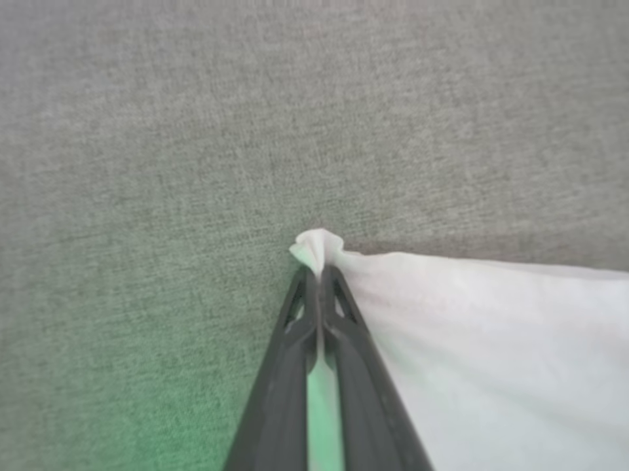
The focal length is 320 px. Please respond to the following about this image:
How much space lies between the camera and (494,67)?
0.339 feet

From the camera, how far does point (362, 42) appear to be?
101 millimetres

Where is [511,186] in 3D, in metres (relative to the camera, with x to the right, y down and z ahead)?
(0.066, -0.017, 0.105)

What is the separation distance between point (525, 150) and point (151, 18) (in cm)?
12.9

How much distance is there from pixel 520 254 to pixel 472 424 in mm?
54

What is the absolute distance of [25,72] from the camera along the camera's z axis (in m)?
0.098

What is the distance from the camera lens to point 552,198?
10.6 cm

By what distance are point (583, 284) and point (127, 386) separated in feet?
0.454

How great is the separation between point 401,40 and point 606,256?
0.099 m

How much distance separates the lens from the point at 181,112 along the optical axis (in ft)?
0.328

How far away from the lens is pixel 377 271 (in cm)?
9.3

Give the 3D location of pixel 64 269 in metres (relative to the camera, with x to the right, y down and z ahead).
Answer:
(-0.074, 0.010, 0.096)

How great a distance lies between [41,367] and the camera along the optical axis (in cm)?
9.3

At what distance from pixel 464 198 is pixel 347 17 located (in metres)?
0.070

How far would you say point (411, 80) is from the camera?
0.102 m

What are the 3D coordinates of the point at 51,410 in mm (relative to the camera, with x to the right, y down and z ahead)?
(-77, 51, 93)

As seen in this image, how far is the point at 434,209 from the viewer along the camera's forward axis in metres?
0.104
